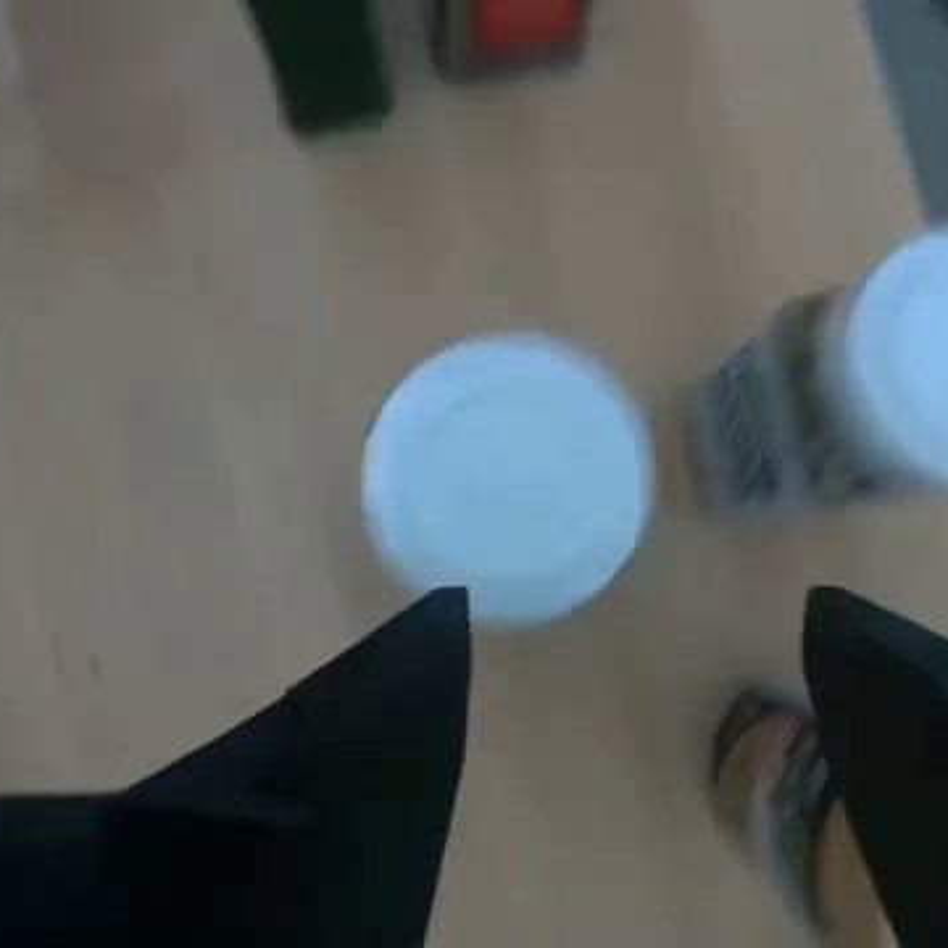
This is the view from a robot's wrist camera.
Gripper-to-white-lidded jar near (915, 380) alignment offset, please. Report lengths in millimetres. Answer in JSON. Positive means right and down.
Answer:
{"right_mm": 50, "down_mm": -20}
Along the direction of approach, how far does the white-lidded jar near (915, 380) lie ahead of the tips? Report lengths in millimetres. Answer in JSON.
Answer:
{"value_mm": 46}
